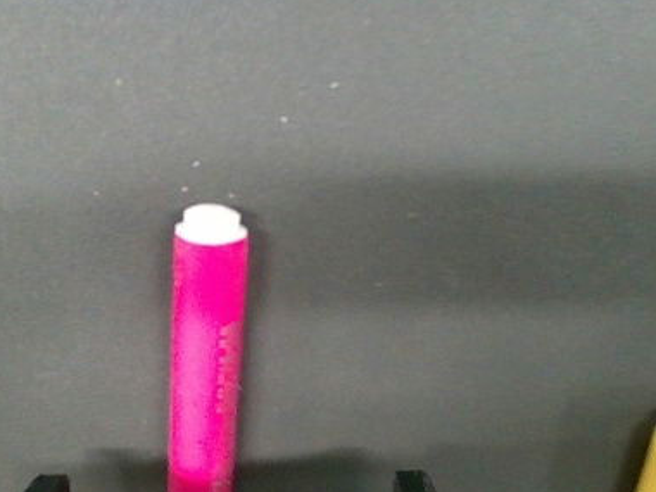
(1) So is point [539, 176] further from the camera than 26 centimetres, would you say?
Solution: No.
(2) Quick one: depth of the pink marker located at [204, 404], in cm? Round it. Number only.
Solution: 15
(3) How long would a straight line from point [208, 261] to point [78, 38] be, in cm? Round it. Number only.
Solution: 5
